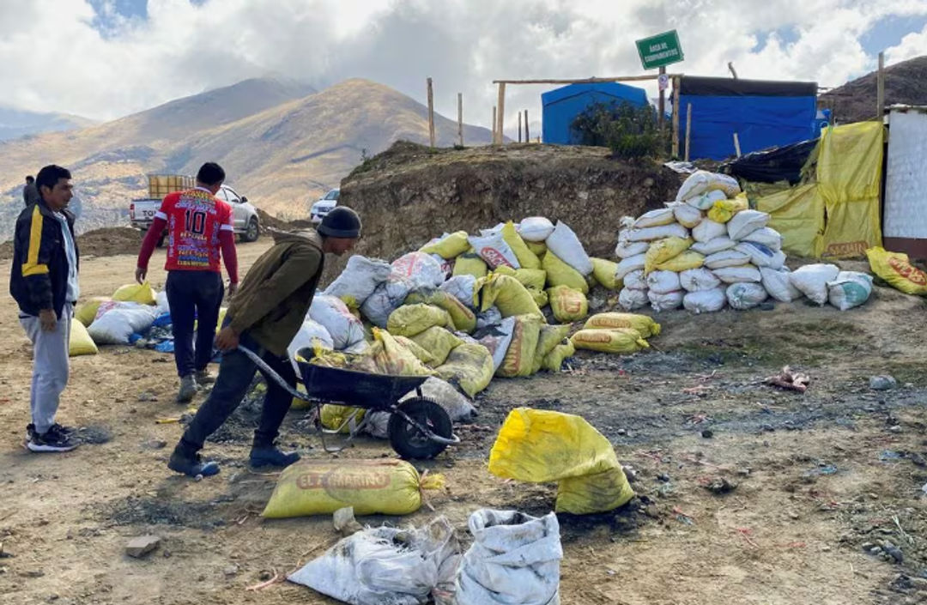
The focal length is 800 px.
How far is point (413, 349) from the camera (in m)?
5.875
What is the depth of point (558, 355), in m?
6.688
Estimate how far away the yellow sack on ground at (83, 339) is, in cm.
683.6
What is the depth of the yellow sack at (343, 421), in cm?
493.4
